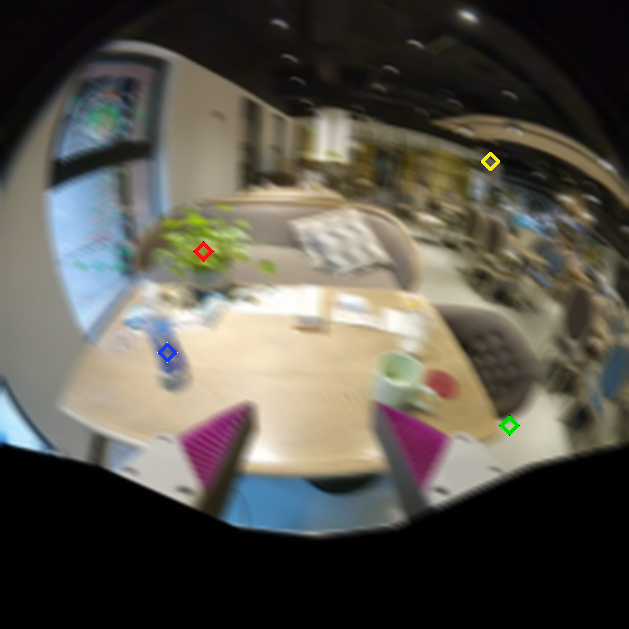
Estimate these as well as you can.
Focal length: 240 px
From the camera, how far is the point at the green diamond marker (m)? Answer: 1.11
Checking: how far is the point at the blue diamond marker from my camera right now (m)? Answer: 0.45
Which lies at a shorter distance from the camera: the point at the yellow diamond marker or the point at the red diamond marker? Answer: point at the red diamond marker
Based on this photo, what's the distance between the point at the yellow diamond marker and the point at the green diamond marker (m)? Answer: 6.89
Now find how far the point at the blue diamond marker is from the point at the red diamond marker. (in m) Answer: 0.33
